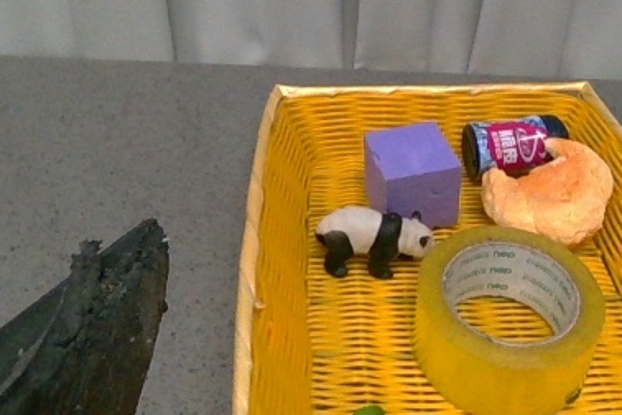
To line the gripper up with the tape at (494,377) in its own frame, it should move 5.4 cm to the right and 22.4 cm down.
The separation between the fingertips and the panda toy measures 34.2 cm.
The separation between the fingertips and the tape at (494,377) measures 27.8 cm.
